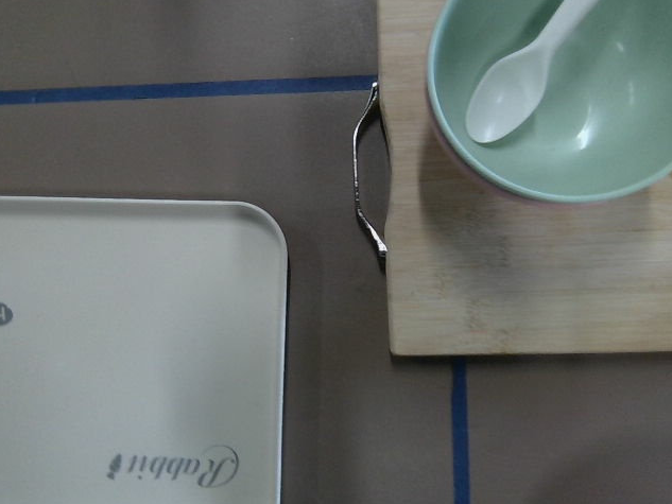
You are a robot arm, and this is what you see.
Q: When you look at this picture and think about how far things are from the camera, which would you say is nearer, point <141, 118> or point <561, 124>?
A: point <561, 124>
Q: Which has the larger depth value, point <47, 139> or point <614, 142>?
A: point <47, 139>
Q: Judge whether point <615, 305> lies more than 28 in away from the camera.
A: no
Q: What's the depth of point <369, 231> in this frame in inches? Leave out the unit.
A: 12.4
